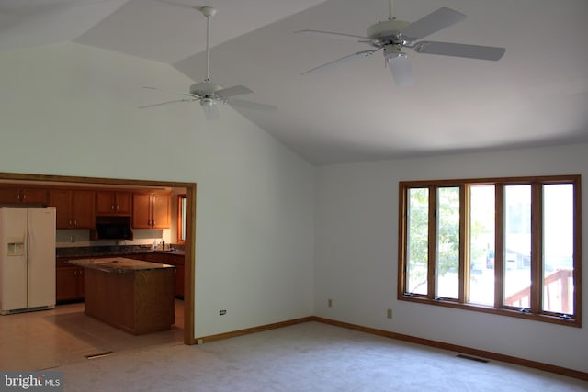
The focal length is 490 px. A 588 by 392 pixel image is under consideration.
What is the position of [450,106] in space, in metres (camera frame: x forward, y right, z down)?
(4.86, 1.56, -0.89)

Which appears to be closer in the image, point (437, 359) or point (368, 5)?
point (368, 5)

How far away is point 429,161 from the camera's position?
622 cm

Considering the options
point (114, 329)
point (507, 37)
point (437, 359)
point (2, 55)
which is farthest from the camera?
point (114, 329)

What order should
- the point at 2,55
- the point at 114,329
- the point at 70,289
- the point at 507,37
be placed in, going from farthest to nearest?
the point at 70,289
the point at 114,329
the point at 2,55
the point at 507,37

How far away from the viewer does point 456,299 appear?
5.97 m

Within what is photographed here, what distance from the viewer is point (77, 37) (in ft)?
16.0

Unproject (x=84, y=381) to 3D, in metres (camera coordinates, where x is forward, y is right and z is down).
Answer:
(4.61, -1.99, 1.76)

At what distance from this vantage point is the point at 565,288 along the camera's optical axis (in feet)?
16.9

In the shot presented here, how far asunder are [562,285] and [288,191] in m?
3.74

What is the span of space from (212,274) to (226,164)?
145 cm

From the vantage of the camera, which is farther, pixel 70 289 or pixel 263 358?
pixel 70 289

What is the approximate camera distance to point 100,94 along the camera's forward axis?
532cm

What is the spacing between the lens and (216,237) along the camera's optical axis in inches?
249

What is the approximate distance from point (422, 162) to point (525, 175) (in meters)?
1.29

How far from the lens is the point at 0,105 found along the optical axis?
4.62 m

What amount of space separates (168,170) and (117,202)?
159 inches

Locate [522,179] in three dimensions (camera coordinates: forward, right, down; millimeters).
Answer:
(5395, 2528, -183)

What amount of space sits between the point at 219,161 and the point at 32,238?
3768 mm

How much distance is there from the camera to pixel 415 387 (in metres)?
4.59

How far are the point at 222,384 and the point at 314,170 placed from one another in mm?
3816

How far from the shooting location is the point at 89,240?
9.42 meters

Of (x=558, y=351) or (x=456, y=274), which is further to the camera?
(x=456, y=274)
